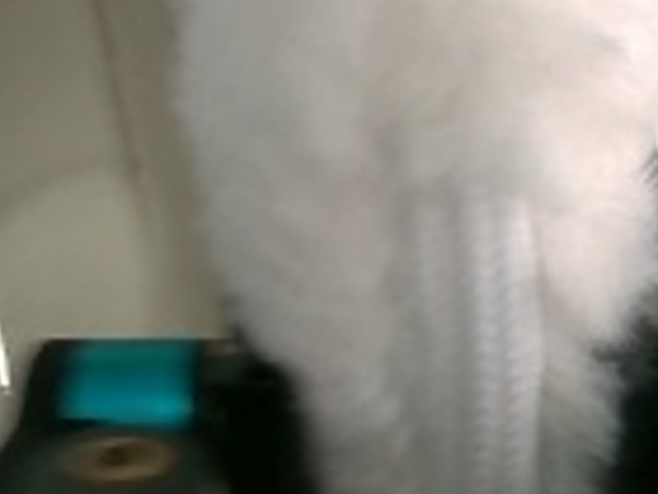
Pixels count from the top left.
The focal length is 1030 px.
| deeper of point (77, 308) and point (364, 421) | Point (77, 308). |
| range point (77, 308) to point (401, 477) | 115 mm. |
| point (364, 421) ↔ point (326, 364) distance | 6 mm. |
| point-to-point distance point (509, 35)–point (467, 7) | 5 mm. |
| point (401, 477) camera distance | 93 mm. |
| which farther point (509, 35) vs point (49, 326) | Point (49, 326). |
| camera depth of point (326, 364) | 93 mm. |
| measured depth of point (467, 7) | 97 mm. |
